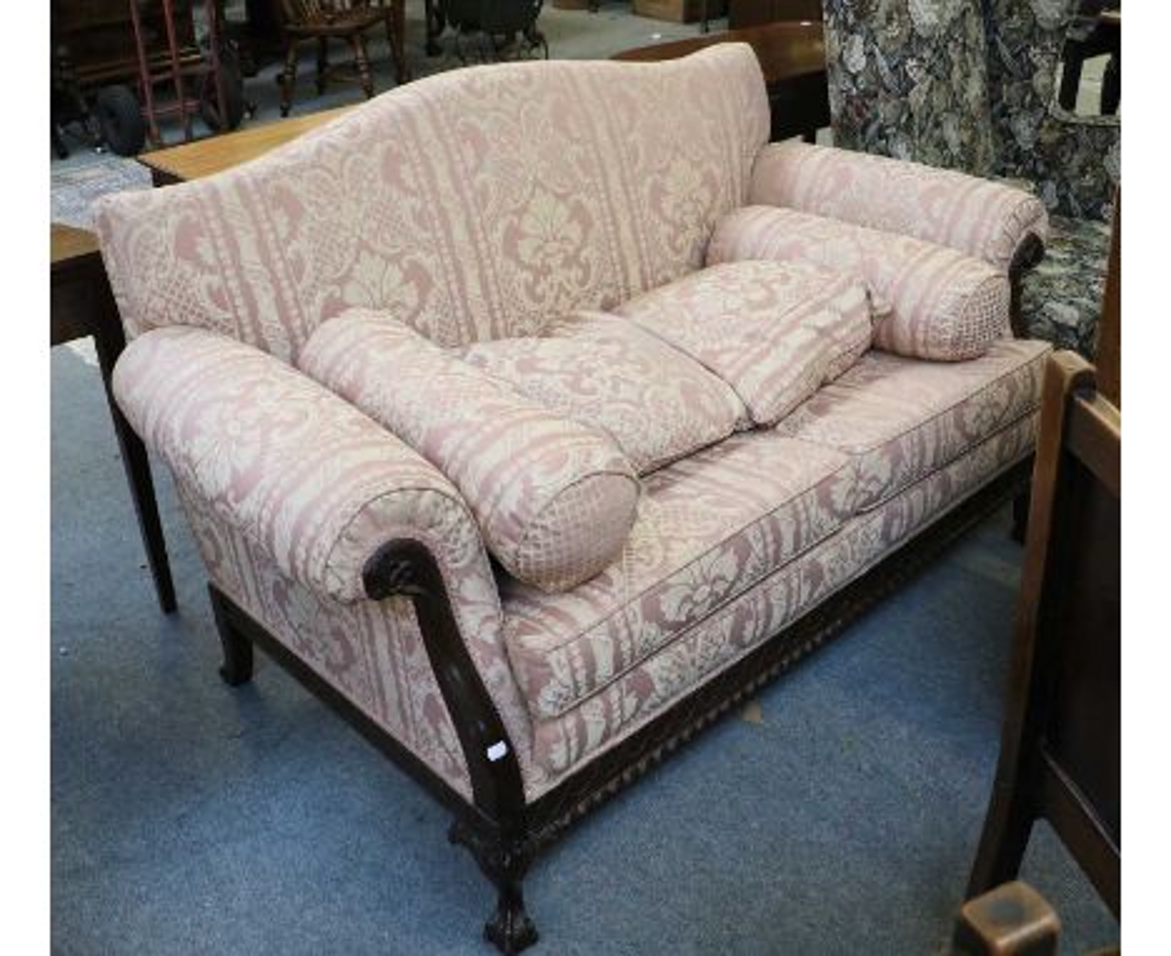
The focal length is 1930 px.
(1) Please, the length of the bolster pillow at pixel [486, 446]? [centimetres]
Solution: That's around 58 cm.
(2) What would you say the width of the armrest at pixel [288, 461] is? [centimetres]
Solution: Around 25 cm across.
(3) Is it the back cushion at pixel [454, 206] or the bolster pillow at pixel [486, 446] that's farther from the camera?
Solution: The back cushion is deeper.
